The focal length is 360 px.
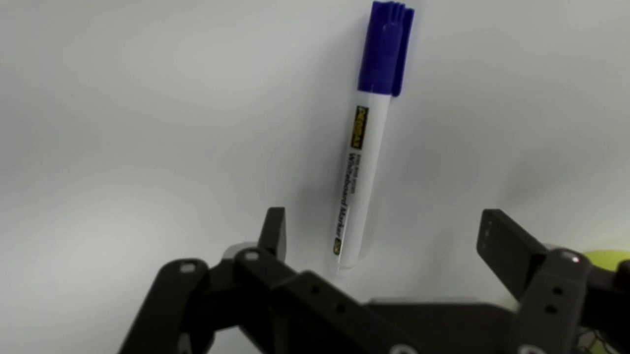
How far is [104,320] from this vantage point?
22.3cm

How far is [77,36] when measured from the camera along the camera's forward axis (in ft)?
0.567

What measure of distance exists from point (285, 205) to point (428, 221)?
0.250 feet

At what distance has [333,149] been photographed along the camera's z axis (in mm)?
182

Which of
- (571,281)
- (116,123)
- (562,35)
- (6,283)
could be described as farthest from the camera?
(6,283)

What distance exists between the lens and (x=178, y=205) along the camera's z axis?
196 mm

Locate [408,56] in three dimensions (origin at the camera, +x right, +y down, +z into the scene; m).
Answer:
(0.042, -0.056, 0.167)

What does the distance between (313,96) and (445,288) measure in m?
0.129

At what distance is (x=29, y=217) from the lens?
0.204 m

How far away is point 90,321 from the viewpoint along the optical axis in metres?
0.224

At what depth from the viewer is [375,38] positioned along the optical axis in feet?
0.510

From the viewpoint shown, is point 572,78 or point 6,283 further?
point 6,283

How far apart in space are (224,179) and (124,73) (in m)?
0.071

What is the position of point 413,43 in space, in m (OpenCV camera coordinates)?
(0.044, -0.062, 0.165)

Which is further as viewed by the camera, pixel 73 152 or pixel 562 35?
pixel 73 152

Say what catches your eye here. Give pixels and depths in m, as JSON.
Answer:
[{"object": "marker", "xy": [369, 138], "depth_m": 0.166}]

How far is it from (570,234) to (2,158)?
0.303 metres

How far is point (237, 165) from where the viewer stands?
7.38 inches
